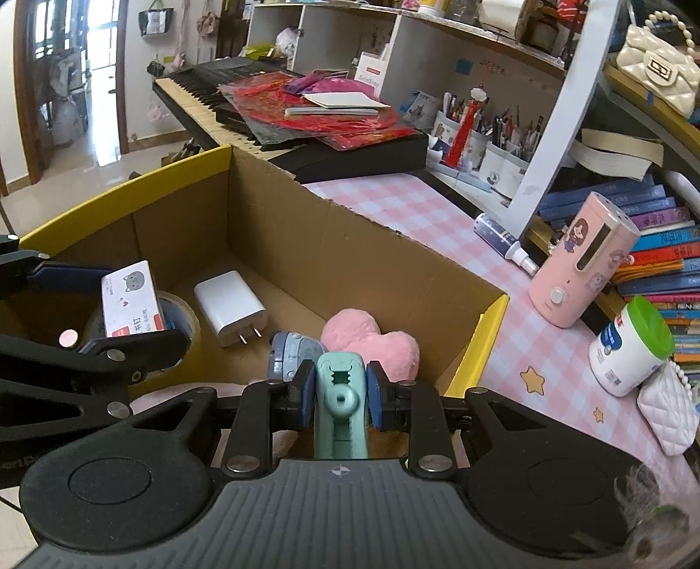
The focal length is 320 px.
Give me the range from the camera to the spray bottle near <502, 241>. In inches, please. 16.5 inches.
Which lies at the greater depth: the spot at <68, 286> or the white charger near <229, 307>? The white charger near <229, 307>.
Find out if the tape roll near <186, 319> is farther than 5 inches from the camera Yes.
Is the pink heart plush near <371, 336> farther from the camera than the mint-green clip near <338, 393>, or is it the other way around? The pink heart plush.
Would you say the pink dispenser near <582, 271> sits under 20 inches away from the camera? Yes.
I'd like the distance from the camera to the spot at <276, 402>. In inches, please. 3.7 inches.
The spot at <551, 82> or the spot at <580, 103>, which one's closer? The spot at <580, 103>.
